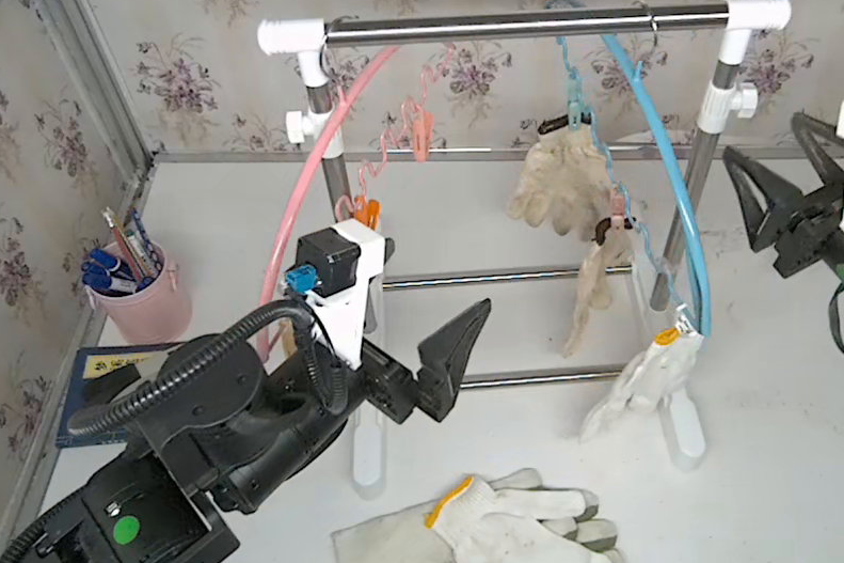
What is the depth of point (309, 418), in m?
0.492
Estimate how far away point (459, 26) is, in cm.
63.4
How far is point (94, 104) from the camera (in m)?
1.146
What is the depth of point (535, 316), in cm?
106.8
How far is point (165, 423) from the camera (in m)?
0.405
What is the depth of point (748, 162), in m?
0.571
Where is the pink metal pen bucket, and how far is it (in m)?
(165, 295), 0.937 m
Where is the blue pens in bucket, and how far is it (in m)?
(130, 265), 0.978 m
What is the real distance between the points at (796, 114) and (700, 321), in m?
0.200
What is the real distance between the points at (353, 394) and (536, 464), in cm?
46.9
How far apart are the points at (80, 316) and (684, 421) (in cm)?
83.2
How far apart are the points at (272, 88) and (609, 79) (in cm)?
51.5
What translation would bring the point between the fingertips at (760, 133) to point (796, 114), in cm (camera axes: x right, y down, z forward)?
2.8, -1.4, 0.0
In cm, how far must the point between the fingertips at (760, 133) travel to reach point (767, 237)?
9.3
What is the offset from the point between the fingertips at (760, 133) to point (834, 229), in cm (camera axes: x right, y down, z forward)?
2.9, 7.5, -6.6
